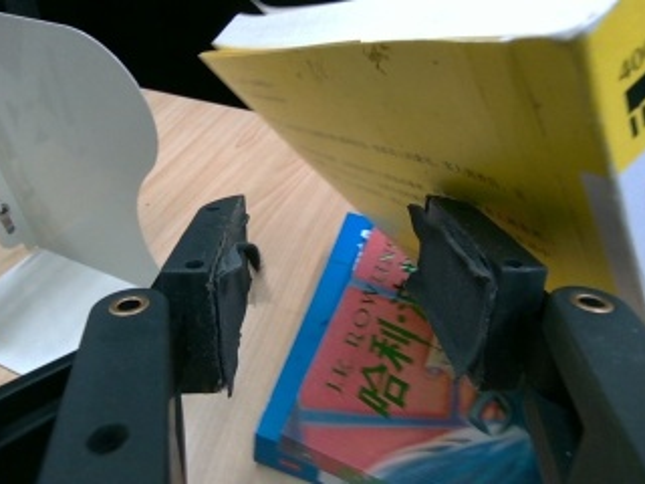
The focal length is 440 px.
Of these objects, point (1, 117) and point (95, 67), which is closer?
point (95, 67)

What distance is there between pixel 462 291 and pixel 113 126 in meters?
0.19

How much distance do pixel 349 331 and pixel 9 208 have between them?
0.24 meters

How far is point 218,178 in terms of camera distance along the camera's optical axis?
0.40 metres

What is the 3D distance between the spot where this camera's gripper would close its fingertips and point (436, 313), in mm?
27

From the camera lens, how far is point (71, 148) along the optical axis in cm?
23.7

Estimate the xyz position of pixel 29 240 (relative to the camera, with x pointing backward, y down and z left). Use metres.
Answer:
(-0.311, -0.001, 0.215)

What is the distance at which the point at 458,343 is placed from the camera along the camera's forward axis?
0.09 metres

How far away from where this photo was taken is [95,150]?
229mm

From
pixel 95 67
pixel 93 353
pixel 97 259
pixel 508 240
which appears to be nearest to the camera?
pixel 93 353

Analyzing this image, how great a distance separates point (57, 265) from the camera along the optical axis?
0.31 metres

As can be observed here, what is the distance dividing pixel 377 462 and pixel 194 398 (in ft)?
0.38

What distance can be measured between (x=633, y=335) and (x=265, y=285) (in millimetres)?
262

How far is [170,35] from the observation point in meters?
1.21

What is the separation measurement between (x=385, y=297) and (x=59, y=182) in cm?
20.7

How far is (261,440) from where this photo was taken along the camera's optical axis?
205 millimetres

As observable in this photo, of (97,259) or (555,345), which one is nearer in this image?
(555,345)

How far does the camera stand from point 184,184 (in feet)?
1.29

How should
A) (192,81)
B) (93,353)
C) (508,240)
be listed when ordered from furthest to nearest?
1. (192,81)
2. (508,240)
3. (93,353)

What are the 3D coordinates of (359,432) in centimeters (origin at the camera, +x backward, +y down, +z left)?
(-19.1, 8.3, -1.6)

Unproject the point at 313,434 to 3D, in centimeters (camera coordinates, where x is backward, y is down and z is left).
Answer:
(-18.8, 8.3, 0.4)

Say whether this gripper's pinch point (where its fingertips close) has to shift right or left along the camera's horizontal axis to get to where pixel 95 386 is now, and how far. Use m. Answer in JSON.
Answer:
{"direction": "left", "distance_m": 0.035}

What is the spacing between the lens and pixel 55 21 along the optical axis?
1.18 m

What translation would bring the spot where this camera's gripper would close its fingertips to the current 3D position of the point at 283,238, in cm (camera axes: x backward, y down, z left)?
(-23.9, -0.4, 3.8)

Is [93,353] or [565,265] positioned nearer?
[93,353]

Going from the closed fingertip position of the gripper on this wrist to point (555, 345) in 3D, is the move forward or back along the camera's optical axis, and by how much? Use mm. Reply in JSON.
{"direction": "back", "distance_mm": 40}
